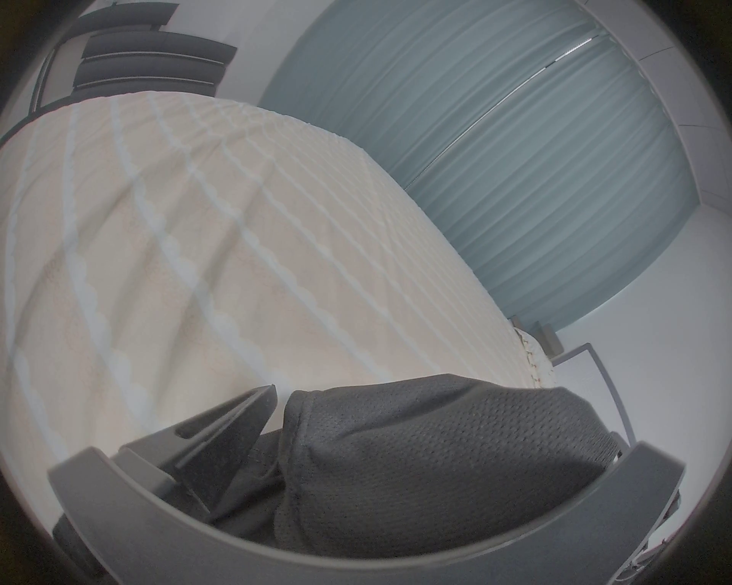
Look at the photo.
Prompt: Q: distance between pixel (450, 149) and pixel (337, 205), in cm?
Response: 120.6

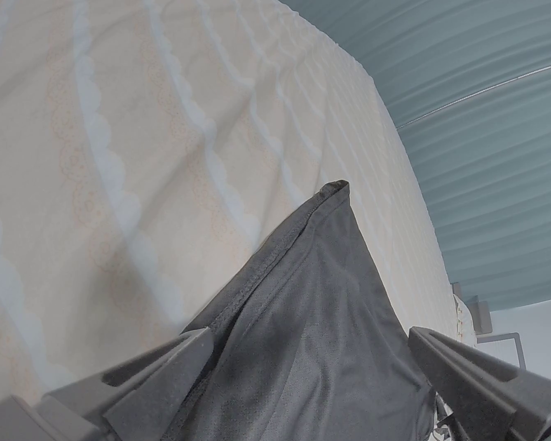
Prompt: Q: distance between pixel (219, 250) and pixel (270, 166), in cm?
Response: 9.8

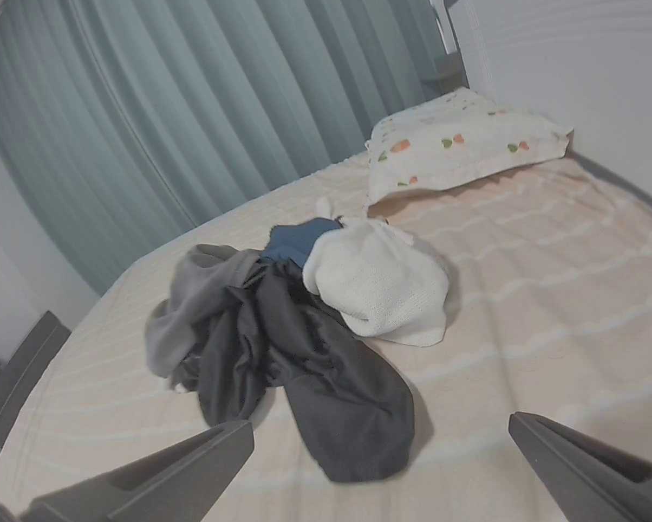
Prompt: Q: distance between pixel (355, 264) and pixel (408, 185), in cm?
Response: 29.5

